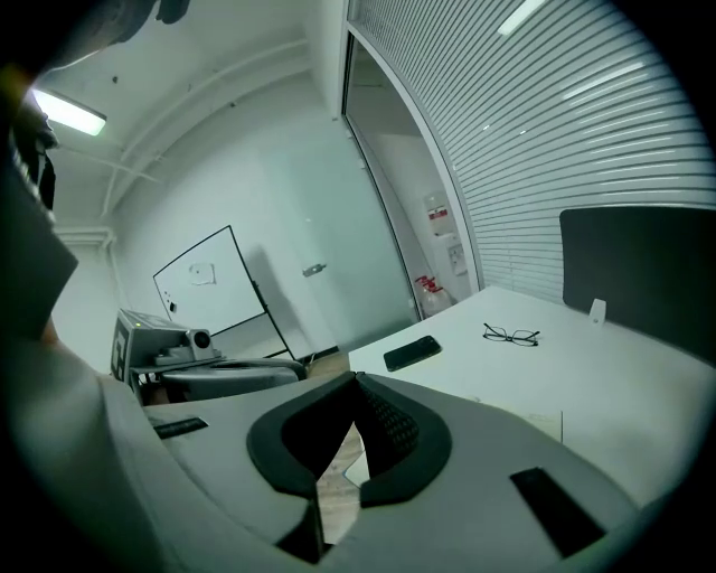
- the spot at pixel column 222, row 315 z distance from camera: 136.5 centimeters.
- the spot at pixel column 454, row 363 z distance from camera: 33.2 centimeters.
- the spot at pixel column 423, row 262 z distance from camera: 182.8 centimeters.
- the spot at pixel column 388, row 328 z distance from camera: 167.8 centimeters.
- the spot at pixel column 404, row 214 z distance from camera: 172.1 centimeters.
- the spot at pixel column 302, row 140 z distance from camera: 125.6 centimeters.
